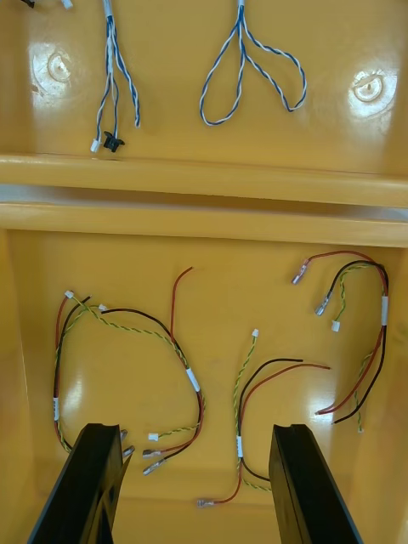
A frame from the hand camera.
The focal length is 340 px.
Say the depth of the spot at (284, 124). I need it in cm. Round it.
About 23 centimetres.
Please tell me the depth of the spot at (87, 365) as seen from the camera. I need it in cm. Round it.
28 centimetres, roughly.
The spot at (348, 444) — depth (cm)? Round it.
Approximately 30 centimetres.
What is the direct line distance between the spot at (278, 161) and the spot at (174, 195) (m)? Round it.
roughly 0.09 metres
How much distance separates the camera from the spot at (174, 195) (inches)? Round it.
7 inches from the camera.
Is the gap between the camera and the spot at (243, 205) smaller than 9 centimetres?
no
